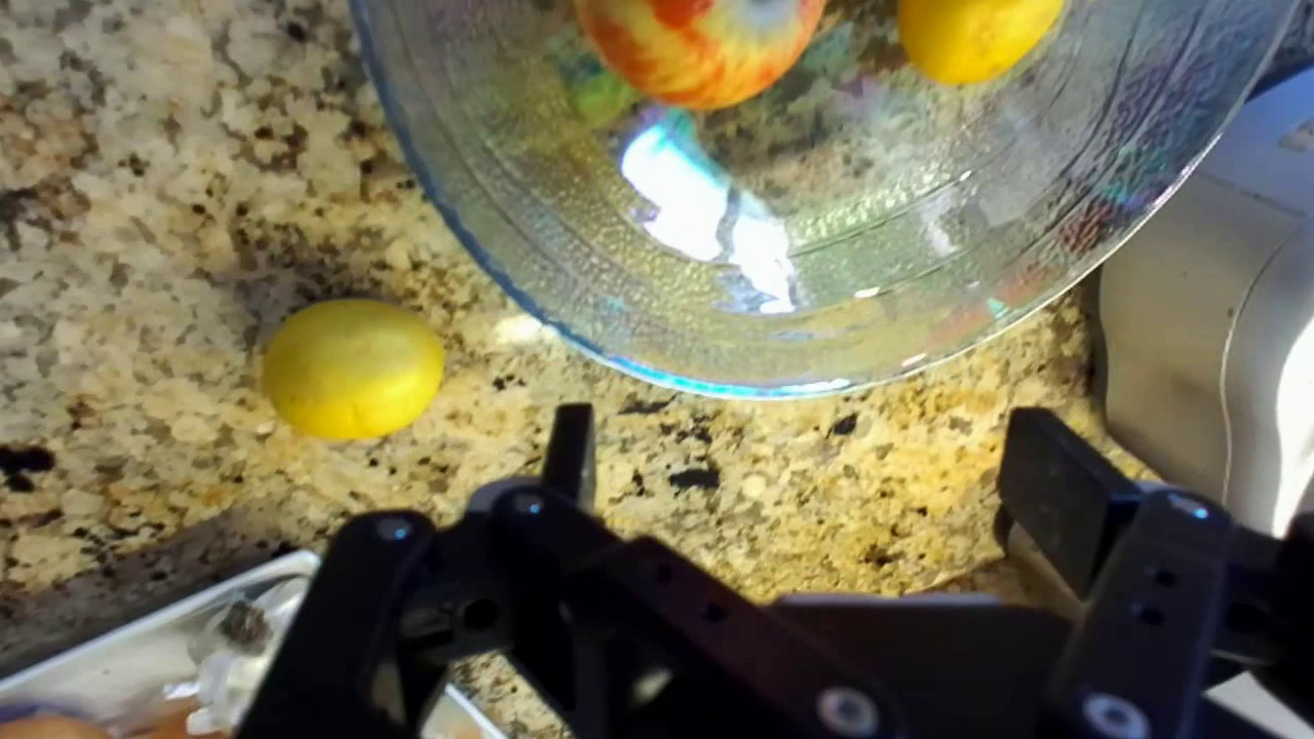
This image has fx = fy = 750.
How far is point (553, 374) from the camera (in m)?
0.379
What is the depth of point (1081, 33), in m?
0.303
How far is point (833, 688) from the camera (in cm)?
7.1
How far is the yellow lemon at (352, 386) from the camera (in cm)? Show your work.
Physical span: about 5.5 cm
Opposite edges: (352, 300), (352, 438)
Apparent span = 438 - 300 = 138 px
Depth = focal length * physical span / apparent span = 750 * 5.5 / 138 = 29.9 cm
